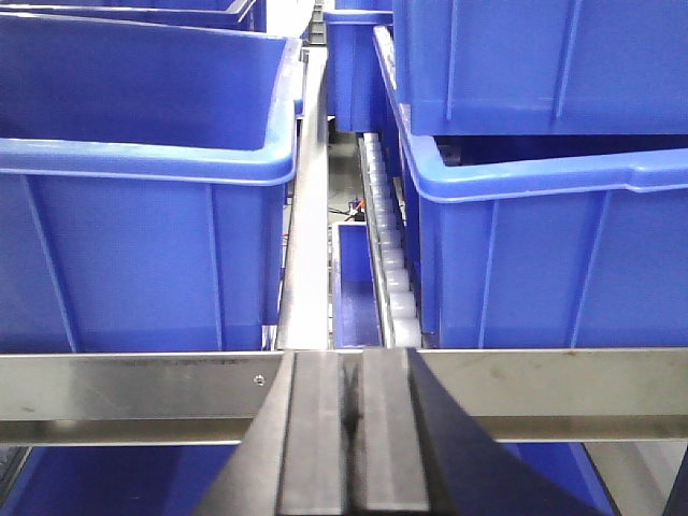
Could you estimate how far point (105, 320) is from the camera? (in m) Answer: 0.366
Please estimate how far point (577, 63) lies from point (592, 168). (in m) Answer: 0.075
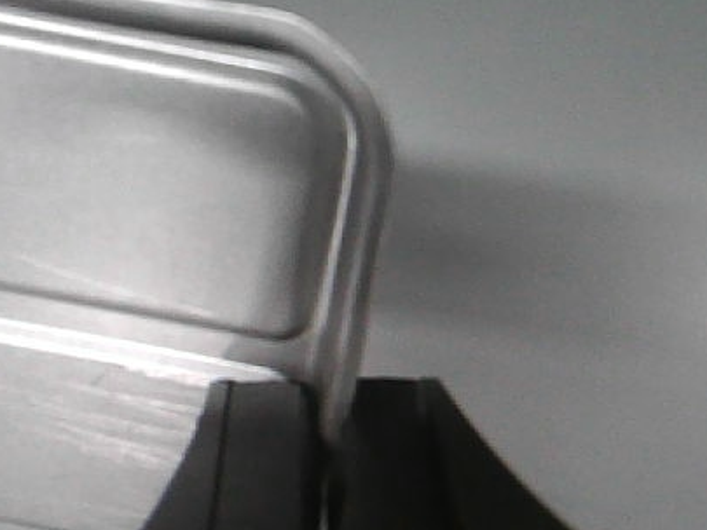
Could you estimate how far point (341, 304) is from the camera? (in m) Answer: 0.133
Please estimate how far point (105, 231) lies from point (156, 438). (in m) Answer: 0.039
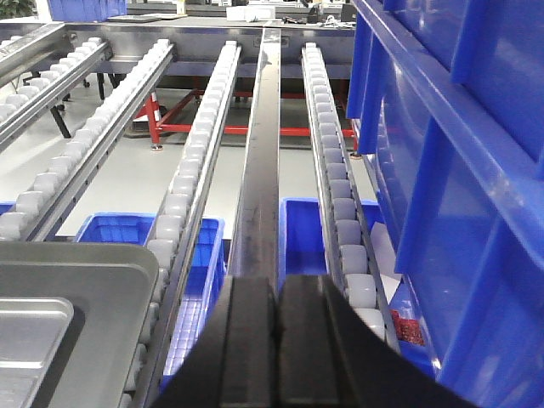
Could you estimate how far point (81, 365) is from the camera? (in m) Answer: 0.278
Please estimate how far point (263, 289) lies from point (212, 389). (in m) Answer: 0.033
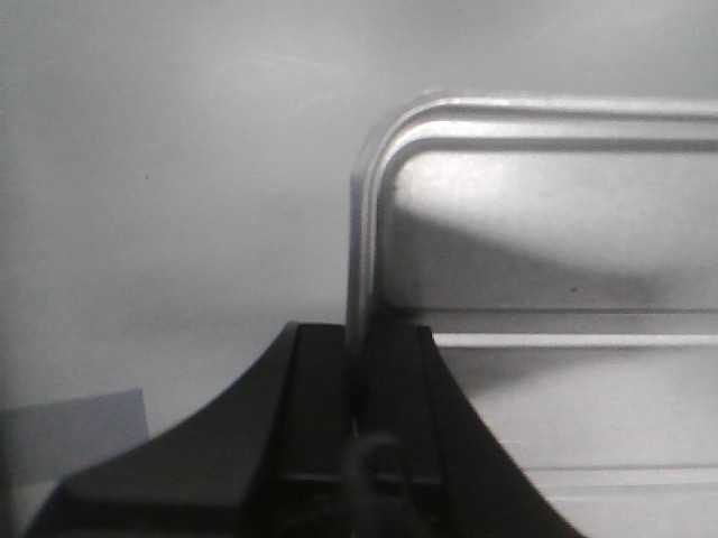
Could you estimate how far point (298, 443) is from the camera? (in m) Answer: 0.081
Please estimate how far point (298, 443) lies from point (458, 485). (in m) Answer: 0.024
